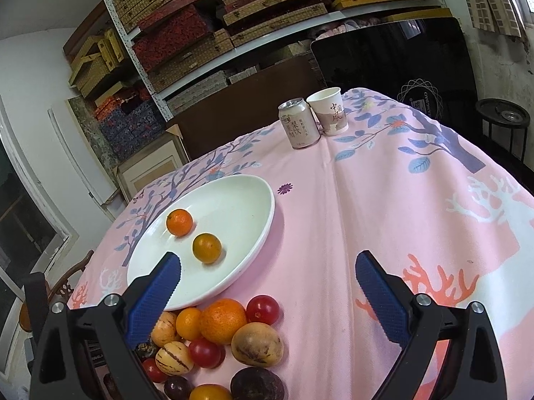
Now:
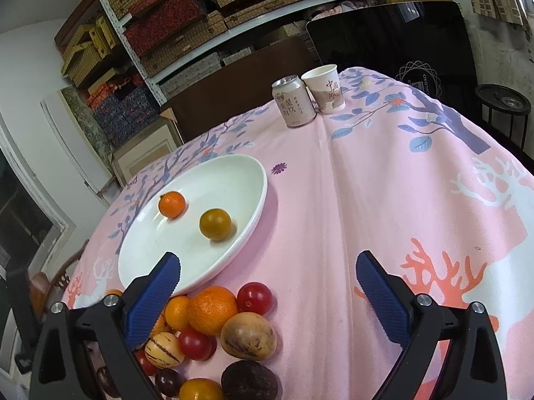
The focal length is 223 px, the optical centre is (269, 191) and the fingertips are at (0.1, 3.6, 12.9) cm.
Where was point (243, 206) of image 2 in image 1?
[251, 224]
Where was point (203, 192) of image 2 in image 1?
[210, 210]
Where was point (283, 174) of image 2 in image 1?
[289, 194]
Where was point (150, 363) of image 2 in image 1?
[159, 370]
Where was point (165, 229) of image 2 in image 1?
[172, 246]
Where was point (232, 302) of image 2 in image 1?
[242, 313]
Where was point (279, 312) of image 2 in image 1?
[285, 323]
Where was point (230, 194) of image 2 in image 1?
[237, 212]
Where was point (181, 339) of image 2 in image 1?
[192, 348]
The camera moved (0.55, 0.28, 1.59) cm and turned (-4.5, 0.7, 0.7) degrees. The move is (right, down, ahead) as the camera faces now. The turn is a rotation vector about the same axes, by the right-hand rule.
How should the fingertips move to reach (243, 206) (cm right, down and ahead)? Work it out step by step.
In image 1: (251, 224)
Lens distortion: small
Without the rotation = (251, 224) rotated by (4.5, -0.7, -0.7) degrees = (249, 207)
Shift in x = 249 − 243 = 6 px, too small to triangulate
Estimated depth ≈ 28.5 cm
Right of the camera = (x − centre x) × depth ÷ focal length = (243 − 269) × 28.5 ÷ 223 = -3.3 cm
Down from the camera = (y − centre y) × depth ÷ focal length = (206 − 191) × 28.5 ÷ 223 = 1.9 cm
Offset = (right, down, depth) − fingertips = (-3.3, 1.9, 28.5) − (0.1, 3.6, 12.9) = (-3.4, -1.7, 15.6) cm
Would the fingertips close on that exact spot? no
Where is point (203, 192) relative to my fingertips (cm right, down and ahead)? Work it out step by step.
In image 1: (210, 210)
Lens distortion: small
Without the rotation = (210, 210) rotated by (4.5, -0.7, -0.7) degrees = (207, 193)
Shift in x = 207 − 203 = 4 px, too small to triangulate
Estimated depth ≈ 35.9 cm
Right of the camera ≈ -11.0 cm
Down from the camera ≈ 0.1 cm
Offset = (right, down, depth) − fingertips = (-11.0, 0.1, 35.9) − (0.1, 3.6, 12.9) = (-11.1, -3.5, 23.0) cm
Would the fingertips close on that exact spot? no
